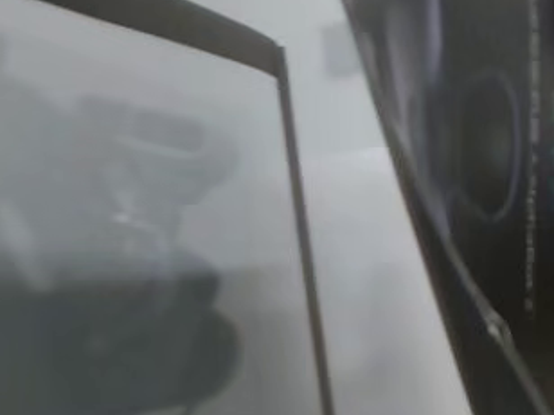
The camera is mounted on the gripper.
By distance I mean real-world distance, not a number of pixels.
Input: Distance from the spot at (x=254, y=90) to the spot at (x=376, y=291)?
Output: I get 17.0 cm.
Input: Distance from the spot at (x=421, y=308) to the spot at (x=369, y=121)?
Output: I get 12.9 cm.
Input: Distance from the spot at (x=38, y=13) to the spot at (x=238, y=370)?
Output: I get 14.7 cm.
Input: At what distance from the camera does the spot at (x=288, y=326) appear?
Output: The spot at (x=288, y=326) sits about 43.1 cm away.
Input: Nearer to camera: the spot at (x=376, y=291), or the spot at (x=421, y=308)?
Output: The spot at (x=376, y=291) is in front.
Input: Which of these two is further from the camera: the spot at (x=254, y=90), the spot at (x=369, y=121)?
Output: The spot at (x=369, y=121) is the farther one.
